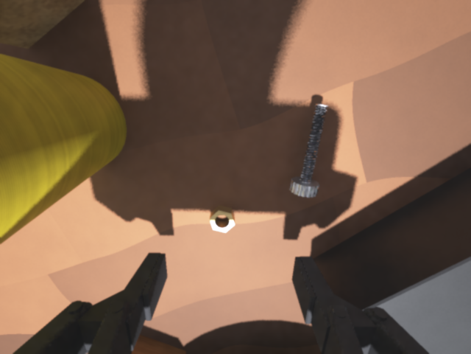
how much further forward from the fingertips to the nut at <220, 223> 0.8 in.
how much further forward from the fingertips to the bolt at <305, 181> 0.5 in.
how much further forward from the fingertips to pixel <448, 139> 0.9 in.
